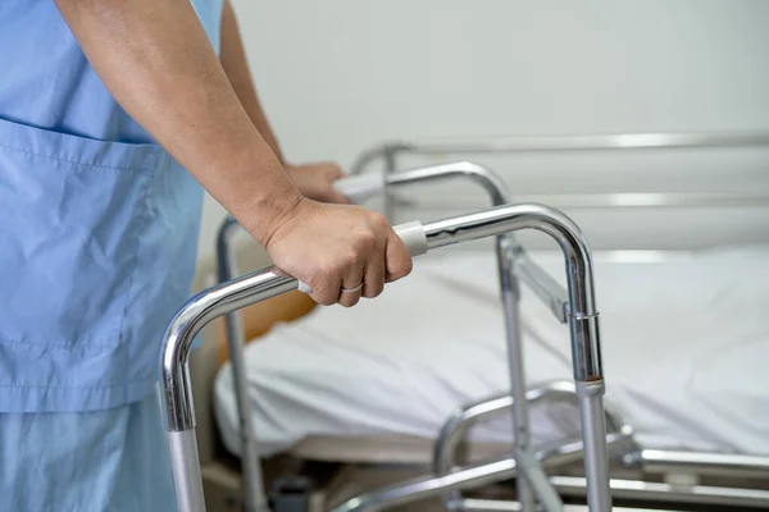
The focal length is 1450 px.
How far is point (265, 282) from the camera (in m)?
1.191
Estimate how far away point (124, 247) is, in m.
1.364
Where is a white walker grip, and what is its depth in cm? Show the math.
Pixel: (404, 234)
Edges: (299, 289), (423, 232)
Apparent span = sqrt((423 - 299)^2 + (289 - 232)^2) = 136 px
True span ≈ 11.5 cm
Depth = focal length * true span / apparent span = 1450 * 11.5 / 136 = 122.6 cm
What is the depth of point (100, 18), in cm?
113.8
